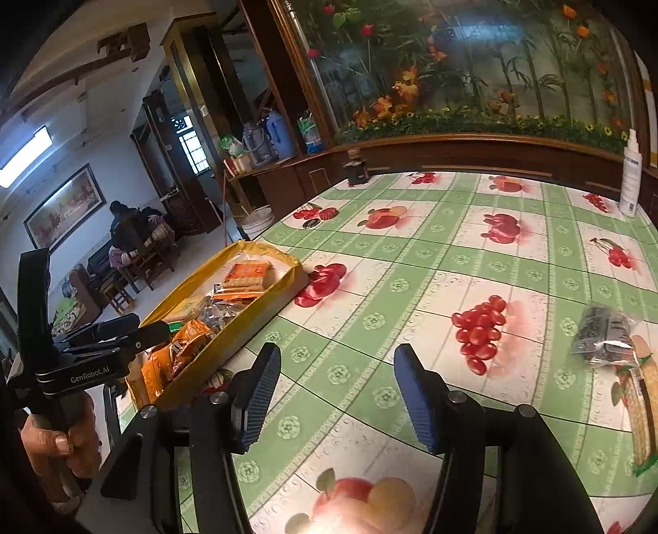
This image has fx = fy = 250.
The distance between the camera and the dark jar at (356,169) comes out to 0.600 meters.
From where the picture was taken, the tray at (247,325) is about 0.284 meters away.
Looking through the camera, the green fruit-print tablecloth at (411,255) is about 0.326 meters away.
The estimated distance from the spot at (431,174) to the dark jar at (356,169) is 0.190 meters.
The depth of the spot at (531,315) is 0.194 meters.
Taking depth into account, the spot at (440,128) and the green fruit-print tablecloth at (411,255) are 1.065 meters apart.
